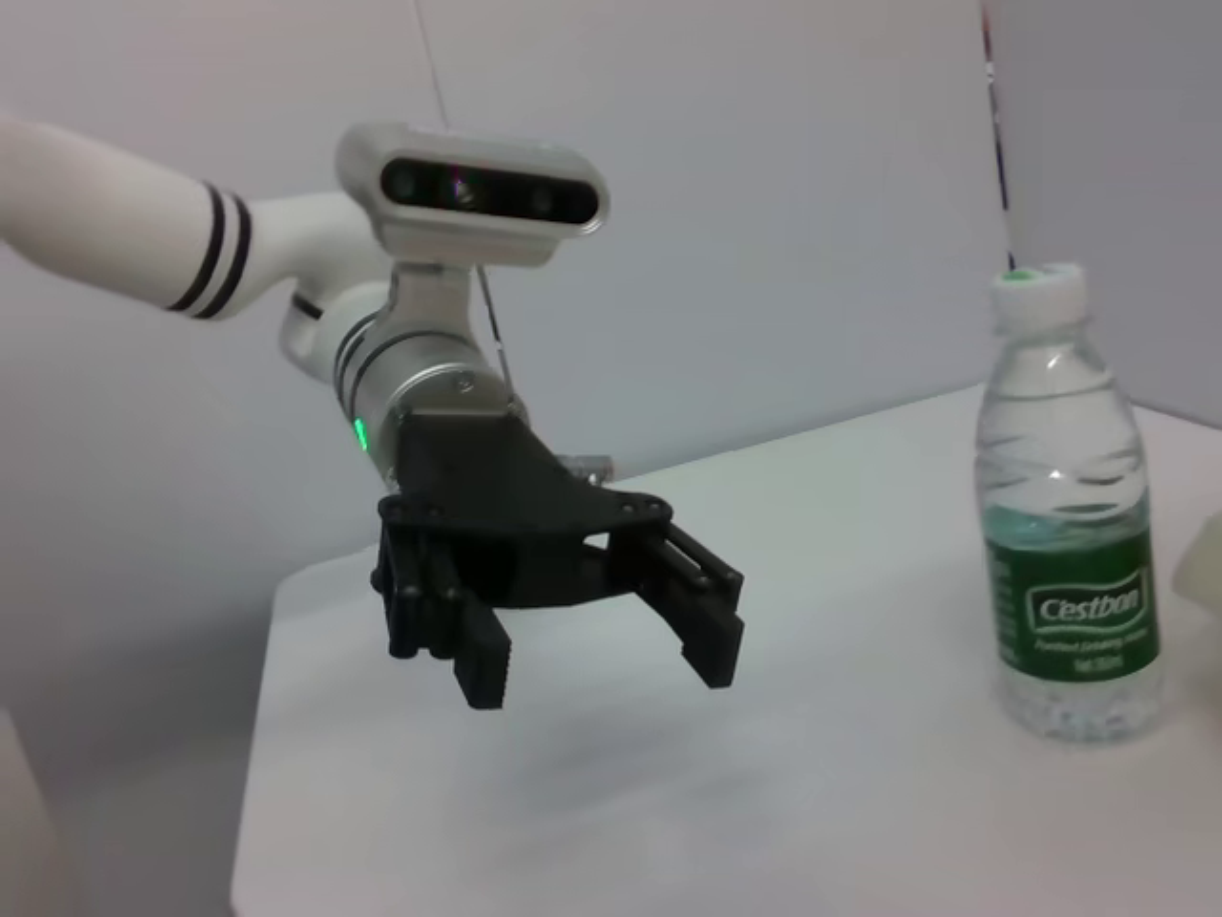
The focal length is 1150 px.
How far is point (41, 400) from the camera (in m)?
0.79
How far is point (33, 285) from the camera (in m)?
0.77
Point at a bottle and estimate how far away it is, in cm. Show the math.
Position in the image: (1070, 514)
Endpoints: (1035, 268), (1094, 741)
Apparent size = sqrt((1094 - 1035)^2 + (741 - 268)^2) = 477 px
Real size: about 17.9 cm
Distance = focal length * real size / apparent size = 1150 * 17.9 / 477 = 43.2 cm
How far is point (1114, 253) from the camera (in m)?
0.79
